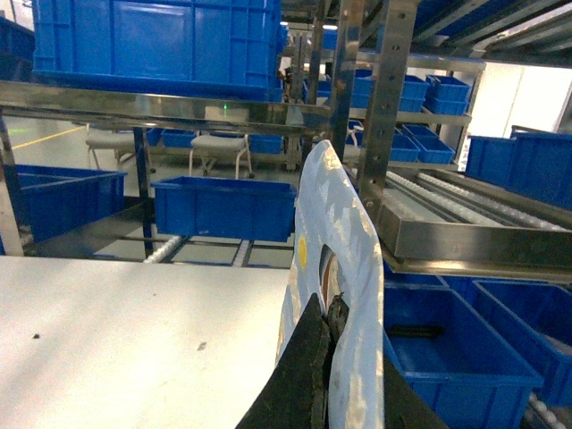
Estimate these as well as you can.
[request] Q: distance between the glossy pale bag at pixel 344,224 and the spot at pixel 484,325?
[reply] about 116.2 cm
[request] I want to know how far the spot at pixel 138,372 is from the spot at pixel 16,304.
[reply] about 30.2 cm
[request] Distance to the spot at pixel 16,304 exceeds distance to the glossy pale bag at pixel 344,224 by how much?
[reply] about 54.2 cm
